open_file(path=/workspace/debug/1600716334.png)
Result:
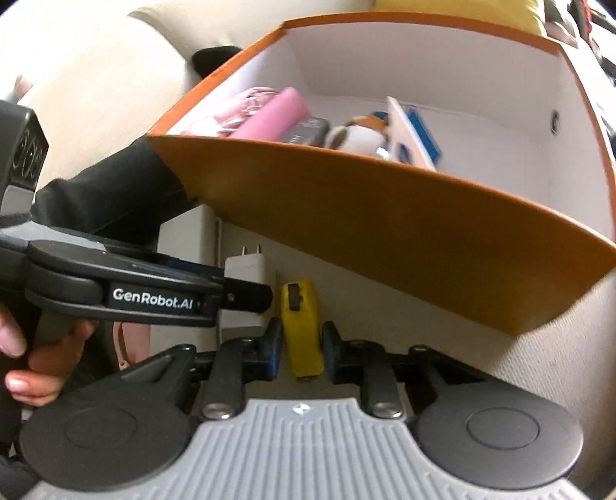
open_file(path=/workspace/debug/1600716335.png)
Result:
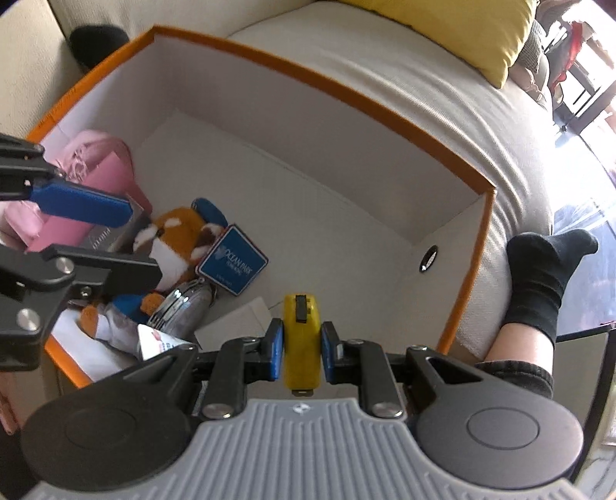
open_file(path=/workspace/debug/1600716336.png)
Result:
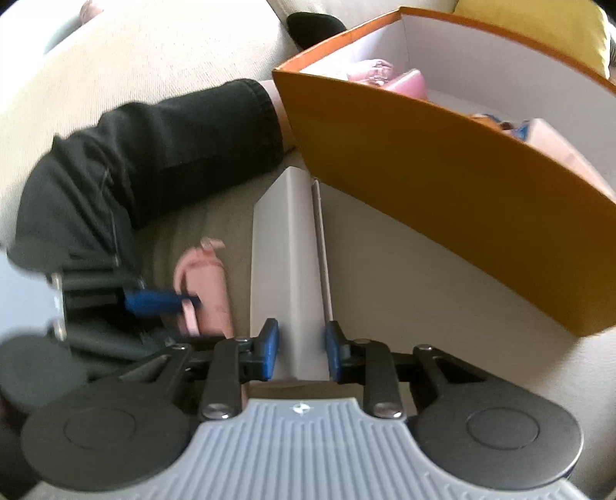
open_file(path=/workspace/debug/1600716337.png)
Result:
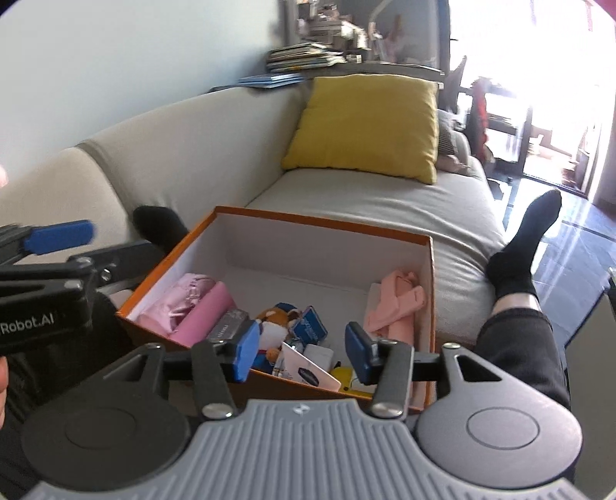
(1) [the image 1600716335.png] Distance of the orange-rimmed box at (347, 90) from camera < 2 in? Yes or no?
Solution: No.
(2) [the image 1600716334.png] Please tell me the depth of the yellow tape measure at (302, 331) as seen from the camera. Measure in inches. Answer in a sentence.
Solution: It's about 5.4 in away.
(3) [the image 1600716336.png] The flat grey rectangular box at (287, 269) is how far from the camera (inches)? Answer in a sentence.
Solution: I'd say 6.3 in.
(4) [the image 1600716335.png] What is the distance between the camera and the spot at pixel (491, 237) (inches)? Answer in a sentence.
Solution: That's 11.5 in.
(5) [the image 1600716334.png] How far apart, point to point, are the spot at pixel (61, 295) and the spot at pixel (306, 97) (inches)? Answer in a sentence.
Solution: That's roughly 14.2 in.
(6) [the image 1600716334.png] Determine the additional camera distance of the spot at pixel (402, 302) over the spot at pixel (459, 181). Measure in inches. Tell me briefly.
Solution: By about 4.0 in.
